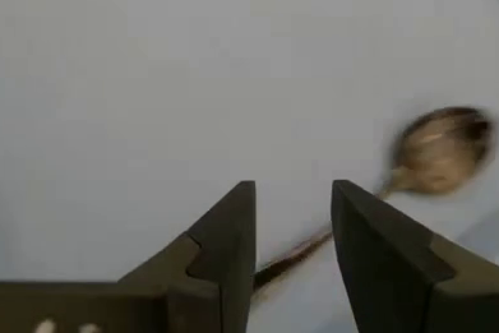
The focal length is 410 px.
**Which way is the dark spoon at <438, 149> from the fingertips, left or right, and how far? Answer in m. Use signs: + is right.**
+0.081

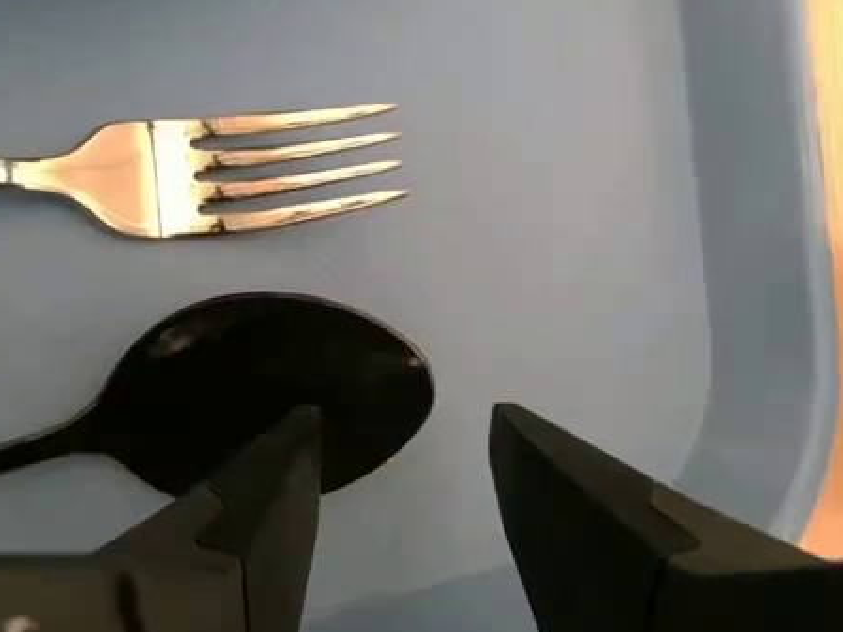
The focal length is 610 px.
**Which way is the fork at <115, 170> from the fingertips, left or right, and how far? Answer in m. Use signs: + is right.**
-0.049

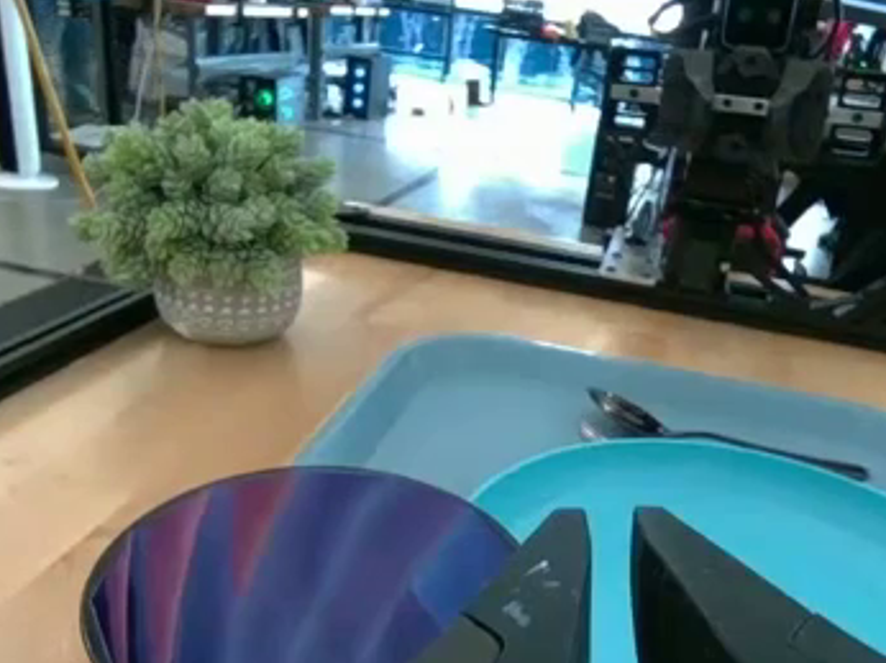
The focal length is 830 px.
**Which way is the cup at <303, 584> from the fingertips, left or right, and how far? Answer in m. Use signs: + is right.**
-0.064

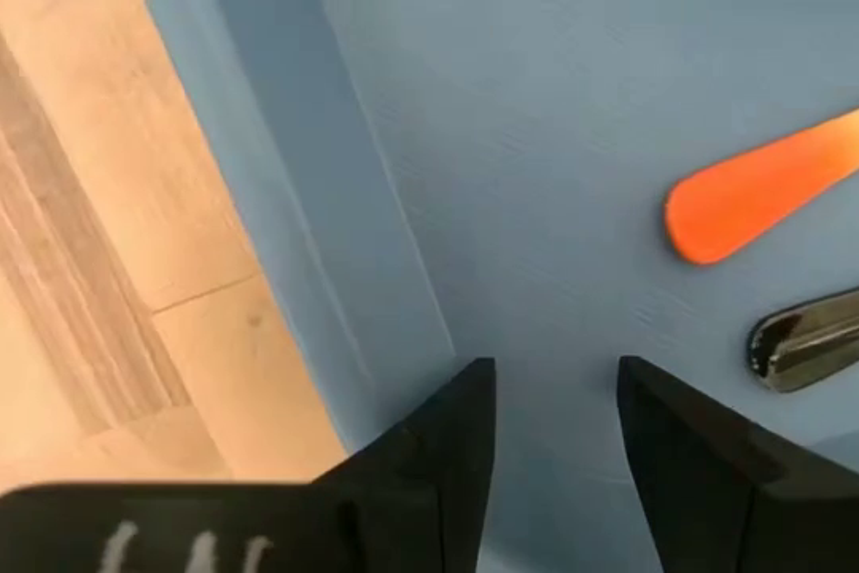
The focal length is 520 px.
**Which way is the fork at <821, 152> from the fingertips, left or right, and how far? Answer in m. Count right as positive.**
+0.049

